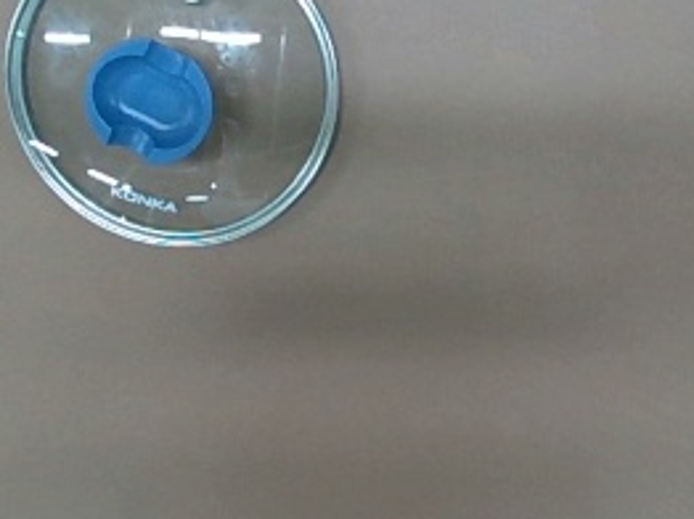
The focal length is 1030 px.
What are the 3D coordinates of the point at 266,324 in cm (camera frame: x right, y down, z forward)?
(-4.4, 3.6, 57.9)

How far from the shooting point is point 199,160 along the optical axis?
546 millimetres

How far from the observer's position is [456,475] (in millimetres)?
602

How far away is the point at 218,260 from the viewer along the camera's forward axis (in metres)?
0.569

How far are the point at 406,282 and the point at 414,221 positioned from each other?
0.035 m

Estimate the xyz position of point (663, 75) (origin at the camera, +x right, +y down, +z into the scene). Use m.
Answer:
(0.164, -0.096, 0.520)

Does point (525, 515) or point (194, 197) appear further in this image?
point (525, 515)

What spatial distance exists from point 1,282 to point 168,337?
0.097 metres

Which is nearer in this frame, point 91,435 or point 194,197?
point 194,197

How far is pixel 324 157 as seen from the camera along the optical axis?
536mm

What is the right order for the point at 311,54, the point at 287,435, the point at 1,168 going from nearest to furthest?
the point at 311,54
the point at 1,168
the point at 287,435

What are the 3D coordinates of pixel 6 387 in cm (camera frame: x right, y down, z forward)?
(-19.3, 7.3, 60.2)

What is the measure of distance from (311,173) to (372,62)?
0.217 ft

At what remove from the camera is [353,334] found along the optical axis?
1.895 feet

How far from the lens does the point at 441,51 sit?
1.718ft

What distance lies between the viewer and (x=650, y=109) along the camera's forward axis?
52.6cm

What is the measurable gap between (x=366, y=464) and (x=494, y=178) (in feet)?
0.607

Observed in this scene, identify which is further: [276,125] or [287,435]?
[287,435]

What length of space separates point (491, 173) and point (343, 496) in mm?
212

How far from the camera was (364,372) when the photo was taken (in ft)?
1.917

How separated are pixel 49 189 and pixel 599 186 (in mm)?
296

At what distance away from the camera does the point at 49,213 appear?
566 millimetres

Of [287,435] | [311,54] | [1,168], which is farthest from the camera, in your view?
[287,435]
